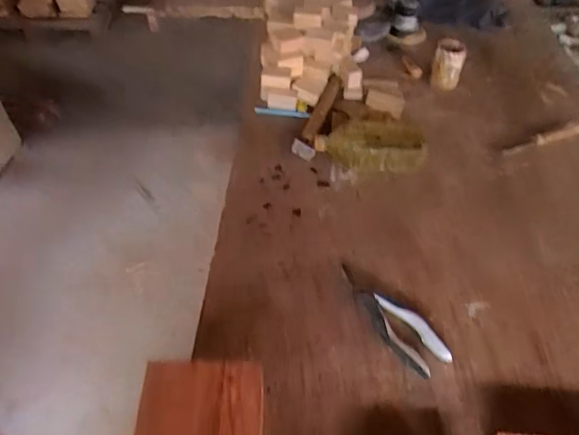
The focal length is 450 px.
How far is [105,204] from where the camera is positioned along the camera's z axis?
6.143ft

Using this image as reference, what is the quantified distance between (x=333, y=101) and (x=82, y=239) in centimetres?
125.4

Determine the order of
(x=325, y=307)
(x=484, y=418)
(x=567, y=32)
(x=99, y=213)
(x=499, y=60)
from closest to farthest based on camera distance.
(x=484, y=418) < (x=325, y=307) < (x=499, y=60) < (x=99, y=213) < (x=567, y=32)

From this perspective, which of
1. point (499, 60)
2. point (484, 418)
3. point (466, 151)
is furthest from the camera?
point (499, 60)

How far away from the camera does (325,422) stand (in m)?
0.590

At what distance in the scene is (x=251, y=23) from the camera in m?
2.590

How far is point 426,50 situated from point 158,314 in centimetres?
112.2

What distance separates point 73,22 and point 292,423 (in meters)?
2.653

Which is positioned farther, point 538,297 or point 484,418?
point 538,297

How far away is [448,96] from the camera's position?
3.357 feet

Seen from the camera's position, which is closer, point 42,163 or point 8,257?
point 8,257

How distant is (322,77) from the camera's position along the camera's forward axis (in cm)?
101.8

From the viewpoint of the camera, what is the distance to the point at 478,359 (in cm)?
64.2

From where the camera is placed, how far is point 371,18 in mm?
1274

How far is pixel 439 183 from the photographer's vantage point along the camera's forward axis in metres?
0.876

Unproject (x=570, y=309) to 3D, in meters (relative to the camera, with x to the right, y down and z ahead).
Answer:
(0.426, 0.139, 0.697)

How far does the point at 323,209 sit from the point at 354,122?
0.173 m

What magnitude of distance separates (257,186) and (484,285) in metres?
0.422

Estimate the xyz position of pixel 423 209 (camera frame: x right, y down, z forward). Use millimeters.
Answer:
(245, -14, 835)

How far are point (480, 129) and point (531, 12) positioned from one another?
0.521 m

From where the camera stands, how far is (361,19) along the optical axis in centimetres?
124.0

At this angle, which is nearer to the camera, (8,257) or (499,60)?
(499,60)

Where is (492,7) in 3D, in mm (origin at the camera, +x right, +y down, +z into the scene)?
(560, -580, 1241)
